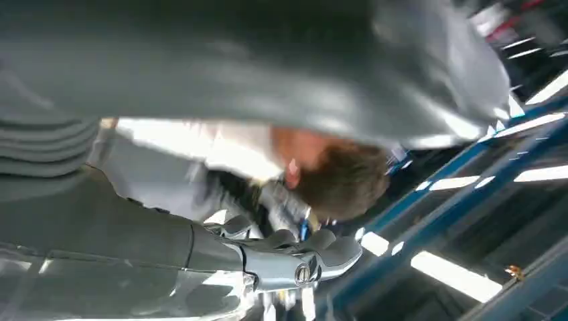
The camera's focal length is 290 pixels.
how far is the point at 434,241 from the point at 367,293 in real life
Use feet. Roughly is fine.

3

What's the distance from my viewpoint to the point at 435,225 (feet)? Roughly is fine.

11

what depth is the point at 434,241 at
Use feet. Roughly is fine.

11

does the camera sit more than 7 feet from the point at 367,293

Yes

